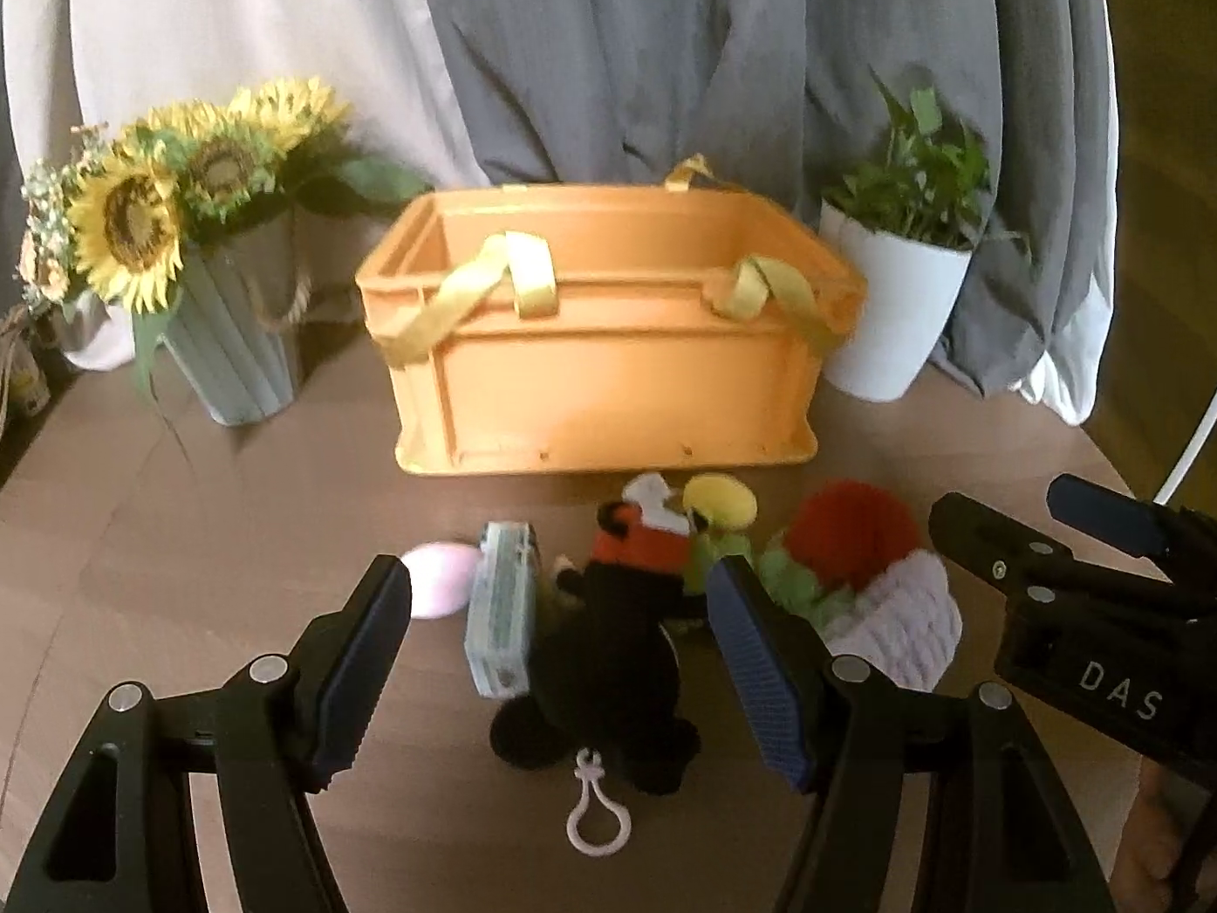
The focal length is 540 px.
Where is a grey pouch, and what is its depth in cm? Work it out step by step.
Location: (502, 618)
Opposite edges: (468, 607), (535, 614)
Size in the image = √((535 − 468)² + (614 − 607)²) = 67 px
Real size ≈ 2.9 cm
Distance = focal length × real size / size in the image = 540 × 2.9 / 67 = 23.4 cm
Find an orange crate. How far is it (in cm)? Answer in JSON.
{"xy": [610, 339], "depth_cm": 29.3}
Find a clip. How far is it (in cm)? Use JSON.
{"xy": [591, 765], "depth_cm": 20.1}
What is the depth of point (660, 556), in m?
0.218
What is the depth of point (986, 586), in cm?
26.3
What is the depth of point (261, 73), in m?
0.352
